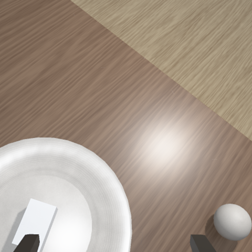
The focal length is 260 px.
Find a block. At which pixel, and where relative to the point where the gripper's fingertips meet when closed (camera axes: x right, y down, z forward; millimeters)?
[36,222], offset (-87, 52, 156)

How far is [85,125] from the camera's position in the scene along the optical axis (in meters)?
0.348

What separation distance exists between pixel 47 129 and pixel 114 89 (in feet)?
0.367

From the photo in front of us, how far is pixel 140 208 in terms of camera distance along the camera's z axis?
31.6cm

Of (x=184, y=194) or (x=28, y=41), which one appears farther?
(x=28, y=41)

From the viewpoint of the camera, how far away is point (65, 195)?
0.304m

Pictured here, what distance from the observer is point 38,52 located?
383mm

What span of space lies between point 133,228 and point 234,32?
1.674 meters

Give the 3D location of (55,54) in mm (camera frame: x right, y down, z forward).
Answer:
(-105, -106, 387)

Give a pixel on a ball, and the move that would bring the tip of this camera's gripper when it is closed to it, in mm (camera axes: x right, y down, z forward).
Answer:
(232, 222), offset (120, 58, 182)

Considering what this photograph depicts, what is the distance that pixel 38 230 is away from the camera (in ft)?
0.860

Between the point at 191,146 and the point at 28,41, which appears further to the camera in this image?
the point at 28,41

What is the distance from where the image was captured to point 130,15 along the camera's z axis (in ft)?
5.225

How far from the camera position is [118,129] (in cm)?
35.4

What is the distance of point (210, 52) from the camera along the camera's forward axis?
61.76 inches

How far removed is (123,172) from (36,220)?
4.61 inches

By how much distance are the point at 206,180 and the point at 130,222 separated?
0.387ft

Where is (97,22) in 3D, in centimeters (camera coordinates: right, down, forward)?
(-4.7, -16.9, 42.6)

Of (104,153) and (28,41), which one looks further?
(28,41)

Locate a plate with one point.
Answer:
(45, 178)
